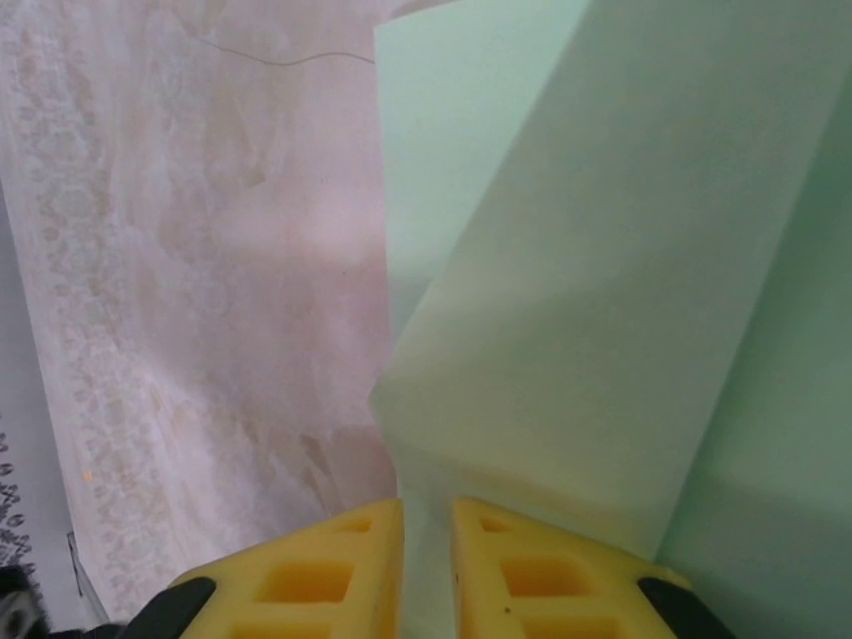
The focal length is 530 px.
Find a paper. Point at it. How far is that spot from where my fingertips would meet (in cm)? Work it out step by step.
Where the fingertips would meet: pixel (429, 522), depth ≈ 9.3 cm
Paper: pixel (549, 389), depth ≈ 7.7 cm
Forward = object depth - fingertip depth = 7.7 - 9.3 = -1.6 cm
Right of the fingertips ≈ 1.7 cm
Down from the fingertips ≈ -2.6 cm
Distance = √(forward² + right² + down²) = √((-1.6)² + 1.7² + (-2.6)²) = 3.5 cm
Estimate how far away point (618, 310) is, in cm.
6.7
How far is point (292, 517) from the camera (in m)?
0.15
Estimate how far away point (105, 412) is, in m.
0.31
